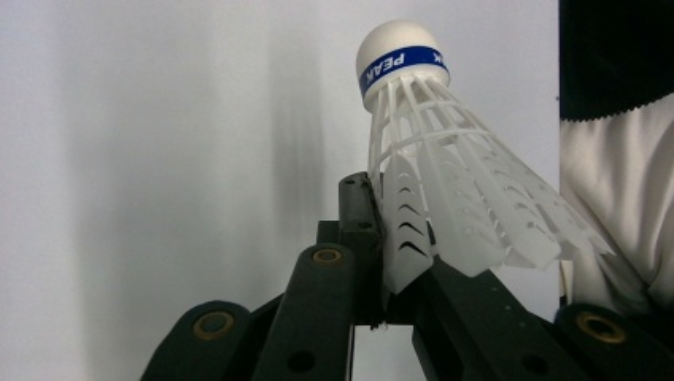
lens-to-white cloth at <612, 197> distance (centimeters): 24.3
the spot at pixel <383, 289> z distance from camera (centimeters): 7.9
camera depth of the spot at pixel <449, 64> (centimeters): 20.0
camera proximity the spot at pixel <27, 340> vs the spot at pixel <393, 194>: spot at pixel <393, 194>
